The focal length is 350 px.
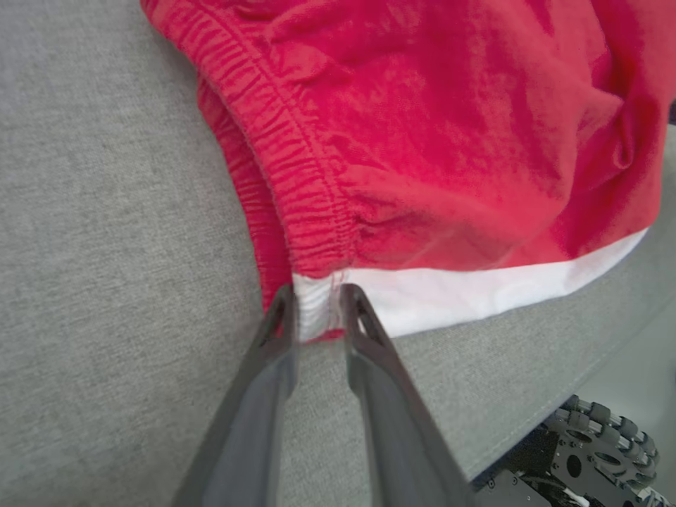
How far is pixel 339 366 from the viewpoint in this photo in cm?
12.5

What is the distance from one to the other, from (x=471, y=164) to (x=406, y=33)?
50 mm

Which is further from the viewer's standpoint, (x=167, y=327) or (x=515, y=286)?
(x=515, y=286)

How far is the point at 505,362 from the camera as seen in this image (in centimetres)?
16.3

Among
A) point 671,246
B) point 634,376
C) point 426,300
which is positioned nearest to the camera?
point 426,300

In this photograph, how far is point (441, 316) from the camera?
0.14 metres

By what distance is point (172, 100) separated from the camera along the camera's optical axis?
0.404 ft

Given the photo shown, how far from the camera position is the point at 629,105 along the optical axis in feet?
0.49

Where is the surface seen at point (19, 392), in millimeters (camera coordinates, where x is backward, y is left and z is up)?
(-84, 84, -37)

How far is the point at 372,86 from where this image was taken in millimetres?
121

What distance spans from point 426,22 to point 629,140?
109mm

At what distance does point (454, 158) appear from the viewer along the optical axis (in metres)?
0.13

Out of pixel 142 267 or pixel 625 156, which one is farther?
pixel 625 156

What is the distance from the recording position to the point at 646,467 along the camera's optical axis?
384 millimetres

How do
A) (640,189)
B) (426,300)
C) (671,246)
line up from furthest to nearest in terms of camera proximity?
(671,246), (640,189), (426,300)

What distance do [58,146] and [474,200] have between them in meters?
0.14

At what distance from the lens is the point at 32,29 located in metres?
0.11

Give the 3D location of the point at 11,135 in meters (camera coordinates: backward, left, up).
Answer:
(-0.100, 0.100, 0.036)

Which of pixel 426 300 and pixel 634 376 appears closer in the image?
pixel 426 300

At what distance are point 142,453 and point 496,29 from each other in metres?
0.17

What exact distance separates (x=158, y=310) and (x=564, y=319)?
19.7 cm

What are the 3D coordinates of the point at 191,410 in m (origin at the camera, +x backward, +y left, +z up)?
(-0.100, 0.044, -0.048)

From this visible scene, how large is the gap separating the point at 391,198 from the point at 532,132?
66mm
